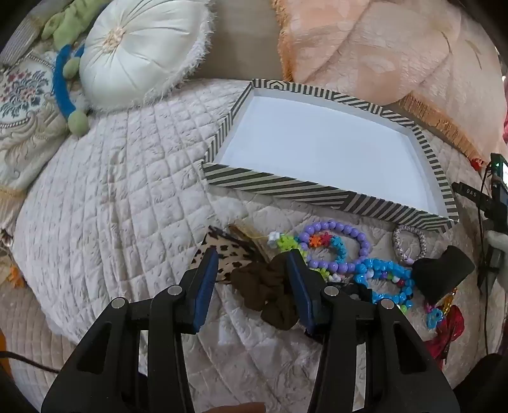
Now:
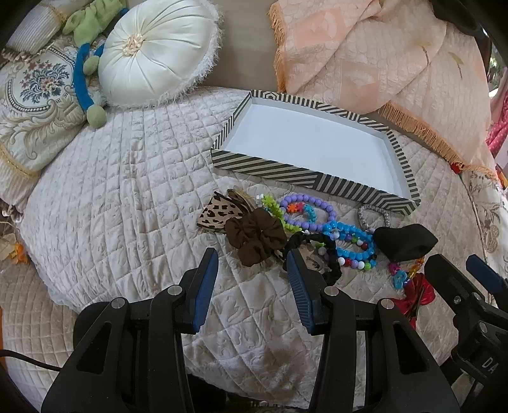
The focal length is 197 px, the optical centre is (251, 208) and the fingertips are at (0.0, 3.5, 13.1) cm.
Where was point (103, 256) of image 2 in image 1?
[86, 302]
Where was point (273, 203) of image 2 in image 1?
[293, 245]
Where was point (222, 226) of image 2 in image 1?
[222, 277]
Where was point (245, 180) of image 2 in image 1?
[251, 202]
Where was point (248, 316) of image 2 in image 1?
[261, 384]
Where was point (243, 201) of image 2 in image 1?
[249, 241]
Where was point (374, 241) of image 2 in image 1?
[412, 279]
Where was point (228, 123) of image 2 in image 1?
[225, 122]
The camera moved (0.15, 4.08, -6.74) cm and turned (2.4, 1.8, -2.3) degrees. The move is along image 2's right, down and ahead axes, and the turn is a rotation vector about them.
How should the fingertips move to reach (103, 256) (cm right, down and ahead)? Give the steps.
In image 1: (86, 302)
Lens distortion: too large to triangulate
Estimated depth: about 19.7 cm
Right of the camera: about -19.3 cm
Down from the camera: about 6.2 cm
From the fingertips = (right, down, depth) - fingertips = (-19.3, 6.2, 19.7) - (0.0, 3.5, 13.1) = (-19.3, 2.7, 6.6) cm
Would the fingertips close on that exact spot? no
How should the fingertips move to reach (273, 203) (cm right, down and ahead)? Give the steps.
In image 1: (293, 245)
Lens distortion: small
Without the rotation = (293, 245) rotated by (-2.4, -1.8, 2.3) degrees = (285, 255)
Parallax in y = 255 - 203 = 52 px
Pixels from centre = 255 - 208 = 47 px
Depth = (focal length * move down - pixels from centre * move ahead) / parallax = (197 * 4.08 - 47 * (-6.74)) / 52 = (803.76 - (-316.78)) / 52 = 1120.54 / 52 = 21.5 cm
Right of the camera = (x - centre x) * depth / focal length = (273 - 251) * 21.5 / 197 = 2.4 cm
Down from the camera = (y - centre y) * depth / focal length = (203 - 208) * 21.5 / 197 = -0.5 cm
From the fingertips = (right, down, depth) - fingertips = (2.4, -0.5, 21.5) - (0.0, 3.5, 13.1) = (2.4, -4.0, 8.4) cm
Would the fingertips close on that exact spot? no
